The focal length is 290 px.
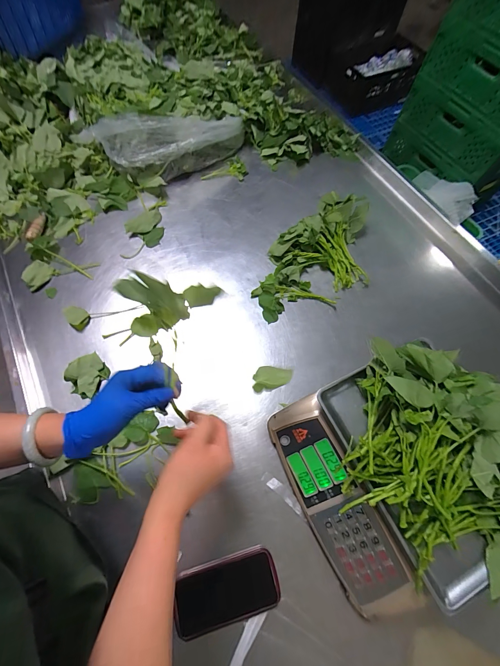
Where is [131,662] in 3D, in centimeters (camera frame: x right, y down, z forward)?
(-10.3, 28.5, 25.0)

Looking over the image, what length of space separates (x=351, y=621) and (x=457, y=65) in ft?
6.16

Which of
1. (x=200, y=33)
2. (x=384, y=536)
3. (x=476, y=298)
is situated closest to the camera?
(x=384, y=536)

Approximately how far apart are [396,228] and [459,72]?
0.98m

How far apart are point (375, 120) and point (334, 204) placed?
1.56 m

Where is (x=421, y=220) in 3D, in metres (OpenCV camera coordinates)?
(0.481, -0.316, 0.807)

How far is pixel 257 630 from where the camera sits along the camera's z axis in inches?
18.17

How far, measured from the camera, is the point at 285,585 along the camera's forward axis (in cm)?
48.7

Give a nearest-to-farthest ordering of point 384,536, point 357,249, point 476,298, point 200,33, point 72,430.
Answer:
1. point 72,430
2. point 384,536
3. point 357,249
4. point 476,298
5. point 200,33

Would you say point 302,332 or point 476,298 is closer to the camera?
point 302,332

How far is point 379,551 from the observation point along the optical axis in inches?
17.57

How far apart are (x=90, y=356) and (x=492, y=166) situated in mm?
1728

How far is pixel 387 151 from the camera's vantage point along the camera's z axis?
1640mm

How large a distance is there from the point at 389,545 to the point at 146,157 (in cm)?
98.1

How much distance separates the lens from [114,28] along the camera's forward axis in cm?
93.7

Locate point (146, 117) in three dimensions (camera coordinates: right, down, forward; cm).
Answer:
(-25.0, -52.3, 69.8)

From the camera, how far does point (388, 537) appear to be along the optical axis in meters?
0.45

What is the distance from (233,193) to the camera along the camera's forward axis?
0.84m

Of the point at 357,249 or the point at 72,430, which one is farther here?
the point at 357,249

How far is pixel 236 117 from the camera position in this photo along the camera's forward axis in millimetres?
836

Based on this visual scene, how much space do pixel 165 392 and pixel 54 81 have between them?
3.397 ft

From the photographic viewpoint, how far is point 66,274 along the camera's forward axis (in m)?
0.70

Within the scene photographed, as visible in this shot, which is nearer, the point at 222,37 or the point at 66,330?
the point at 66,330
